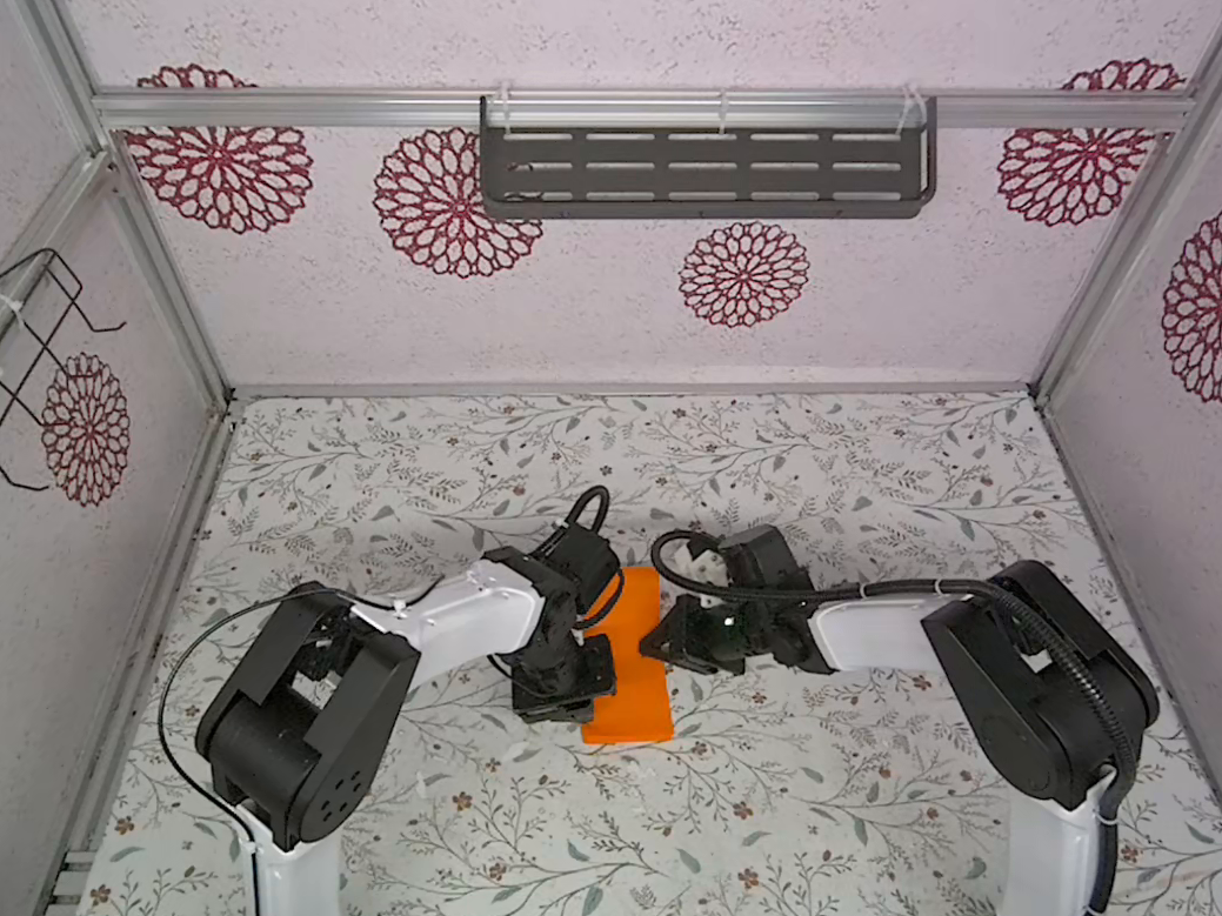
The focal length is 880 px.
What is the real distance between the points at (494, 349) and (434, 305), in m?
0.11
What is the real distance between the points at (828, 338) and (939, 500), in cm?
27.6
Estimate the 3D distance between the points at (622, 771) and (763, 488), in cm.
41.9
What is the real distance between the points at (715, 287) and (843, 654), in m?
0.60
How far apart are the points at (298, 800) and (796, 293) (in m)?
0.92
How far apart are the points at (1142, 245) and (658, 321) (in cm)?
60.2
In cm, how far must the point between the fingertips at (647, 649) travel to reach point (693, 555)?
12.2
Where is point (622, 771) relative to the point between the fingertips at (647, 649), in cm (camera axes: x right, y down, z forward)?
-3.0, 10.7, -8.9
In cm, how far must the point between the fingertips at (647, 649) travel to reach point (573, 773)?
16.2
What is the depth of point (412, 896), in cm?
81.7
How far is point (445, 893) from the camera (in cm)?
82.0
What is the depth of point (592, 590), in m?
0.81
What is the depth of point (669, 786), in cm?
88.4
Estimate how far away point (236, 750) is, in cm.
50.8
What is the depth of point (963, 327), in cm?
122.0
